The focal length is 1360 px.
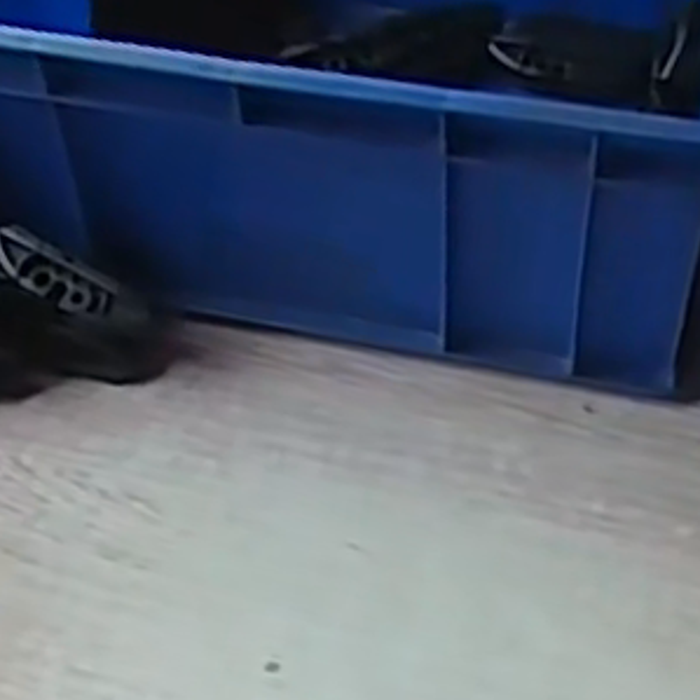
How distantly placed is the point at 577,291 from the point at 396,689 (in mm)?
153

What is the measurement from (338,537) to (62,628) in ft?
0.32

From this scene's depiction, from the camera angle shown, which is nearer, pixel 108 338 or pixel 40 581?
pixel 40 581

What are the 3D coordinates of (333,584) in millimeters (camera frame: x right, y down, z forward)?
(-5, 79, 459)

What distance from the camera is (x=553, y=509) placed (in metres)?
0.48

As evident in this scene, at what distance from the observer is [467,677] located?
17.01 inches

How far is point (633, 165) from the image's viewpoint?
1.429ft

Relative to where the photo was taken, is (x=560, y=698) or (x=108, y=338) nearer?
(x=560, y=698)

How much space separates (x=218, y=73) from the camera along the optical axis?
450 mm

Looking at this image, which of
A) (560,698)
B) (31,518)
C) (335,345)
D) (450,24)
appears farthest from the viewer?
(450,24)

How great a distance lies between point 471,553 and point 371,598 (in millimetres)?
39

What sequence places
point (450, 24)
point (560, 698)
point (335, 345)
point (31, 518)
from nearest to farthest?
1. point (560, 698)
2. point (31, 518)
3. point (335, 345)
4. point (450, 24)

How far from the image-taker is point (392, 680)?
433mm

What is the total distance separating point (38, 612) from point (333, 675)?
101 mm

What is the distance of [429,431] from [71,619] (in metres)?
0.15

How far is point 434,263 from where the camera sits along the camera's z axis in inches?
19.40

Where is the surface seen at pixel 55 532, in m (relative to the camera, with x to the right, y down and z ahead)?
(-0.103, 0.064, 0.479)

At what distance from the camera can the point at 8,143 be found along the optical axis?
1.665ft

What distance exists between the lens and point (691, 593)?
1.478 ft

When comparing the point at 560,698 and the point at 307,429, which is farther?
the point at 307,429

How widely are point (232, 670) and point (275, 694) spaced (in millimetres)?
16

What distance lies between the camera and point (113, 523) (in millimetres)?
483

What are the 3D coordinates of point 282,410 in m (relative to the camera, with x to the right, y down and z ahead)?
(-0.026, 0.023, 0.517)
